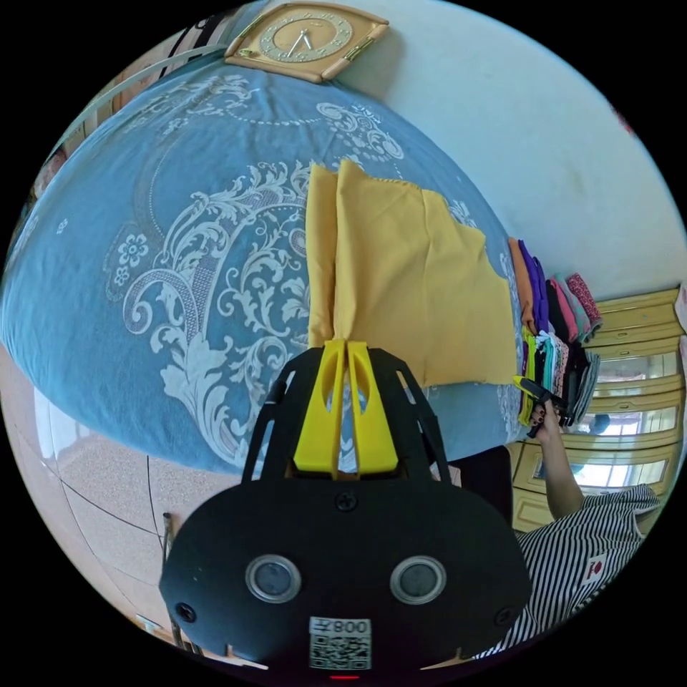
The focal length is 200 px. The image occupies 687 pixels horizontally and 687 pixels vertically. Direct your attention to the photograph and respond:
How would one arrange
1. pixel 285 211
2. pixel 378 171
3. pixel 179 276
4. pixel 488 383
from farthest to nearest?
1. pixel 488 383
2. pixel 378 171
3. pixel 285 211
4. pixel 179 276

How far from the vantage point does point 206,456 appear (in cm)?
26.3

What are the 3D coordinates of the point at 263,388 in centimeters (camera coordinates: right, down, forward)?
(-13.8, 6.5, 32.2)

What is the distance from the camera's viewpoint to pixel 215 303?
289mm

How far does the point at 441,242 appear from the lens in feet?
1.87

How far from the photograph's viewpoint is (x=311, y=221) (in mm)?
371

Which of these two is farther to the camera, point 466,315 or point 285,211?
point 466,315

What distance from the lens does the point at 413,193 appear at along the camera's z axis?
53.6 centimetres

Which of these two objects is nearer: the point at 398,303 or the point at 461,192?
the point at 398,303

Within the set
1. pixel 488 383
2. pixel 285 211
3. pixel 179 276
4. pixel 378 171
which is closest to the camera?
pixel 179 276

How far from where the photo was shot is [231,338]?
300 mm

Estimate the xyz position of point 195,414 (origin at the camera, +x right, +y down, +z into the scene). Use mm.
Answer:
(-238, 102, 257)

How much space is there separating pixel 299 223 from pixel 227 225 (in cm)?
14.8

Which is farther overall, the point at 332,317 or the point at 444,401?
the point at 444,401

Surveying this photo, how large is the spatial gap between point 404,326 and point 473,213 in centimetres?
100.1

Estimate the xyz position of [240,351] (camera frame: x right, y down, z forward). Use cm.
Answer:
(-17.2, 0.2, 30.7)

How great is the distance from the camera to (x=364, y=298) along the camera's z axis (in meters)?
0.43

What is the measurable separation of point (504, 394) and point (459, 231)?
83.5 cm

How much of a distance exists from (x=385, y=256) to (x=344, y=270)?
0.15 meters

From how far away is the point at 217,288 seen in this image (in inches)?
11.46

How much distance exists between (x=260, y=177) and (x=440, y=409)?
30.93 inches

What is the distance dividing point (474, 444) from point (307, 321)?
817 mm

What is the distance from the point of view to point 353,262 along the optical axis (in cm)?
41.0
